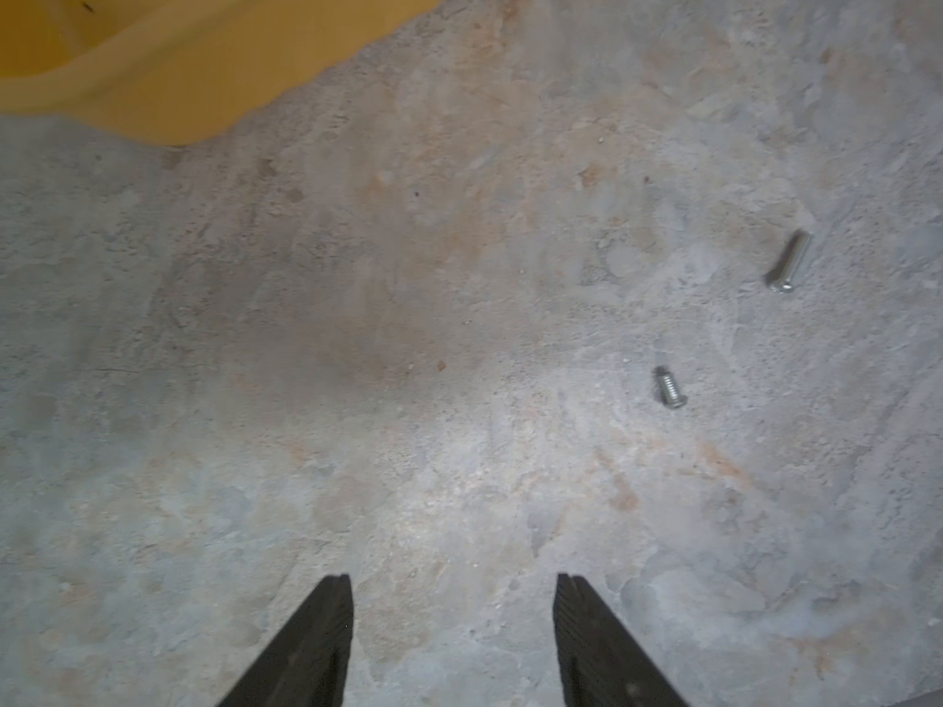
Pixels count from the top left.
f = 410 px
The gripper's remaining advance to be level with the short screw seen at <672, 388> is 7.3 cm.
From the hand's current position, the long screw seen at <789, 260> is to the right.
Counting only the direction the gripper points, the long screw seen at <789, 260> is ahead of the jaw tips by 9.0 cm.
The side-to-side move that centers the gripper on the short screw seen at <672, 388> is 8.2 cm to the right.
For the arm to point straight at the long screw seen at <789, 260>, its up/down shift in the gripper's own frame is 4.8 cm up.
In end-effector coordinates, the vertical delta from the gripper's pointing axis to the short screw seen at <672, 388> is 0.6 cm up.
